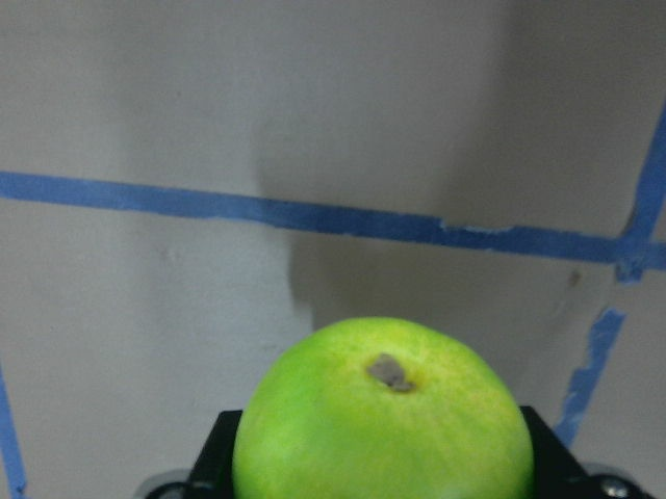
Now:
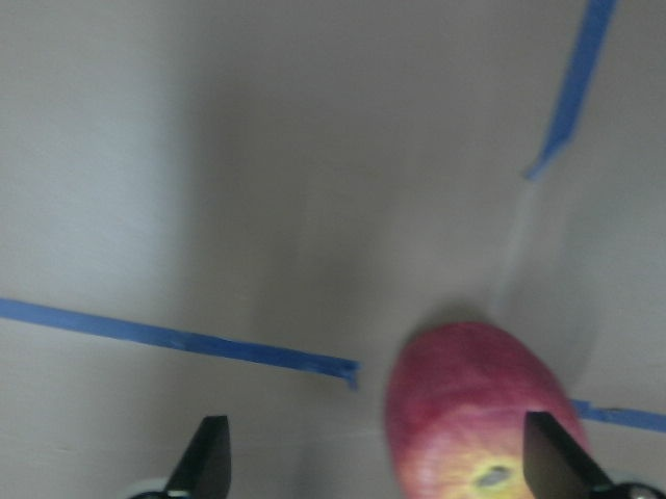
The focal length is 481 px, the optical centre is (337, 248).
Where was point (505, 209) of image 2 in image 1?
out of view
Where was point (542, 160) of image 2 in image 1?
out of view
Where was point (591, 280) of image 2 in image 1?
out of view
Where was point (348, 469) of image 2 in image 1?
out of view
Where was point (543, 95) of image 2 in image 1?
out of view
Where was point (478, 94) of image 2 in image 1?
out of view
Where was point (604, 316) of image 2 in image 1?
out of view
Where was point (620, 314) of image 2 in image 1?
out of view
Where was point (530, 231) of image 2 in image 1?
out of view
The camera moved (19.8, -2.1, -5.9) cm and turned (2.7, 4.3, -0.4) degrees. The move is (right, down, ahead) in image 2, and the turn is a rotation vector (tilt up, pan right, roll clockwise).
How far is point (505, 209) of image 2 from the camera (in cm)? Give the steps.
Same point in image 1: out of view, so can't triangulate
Estimated depth ~ 21.4 cm
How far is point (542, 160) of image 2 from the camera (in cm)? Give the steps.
Same point in image 1: out of view, so can't triangulate
Estimated depth ~ 20.7 cm
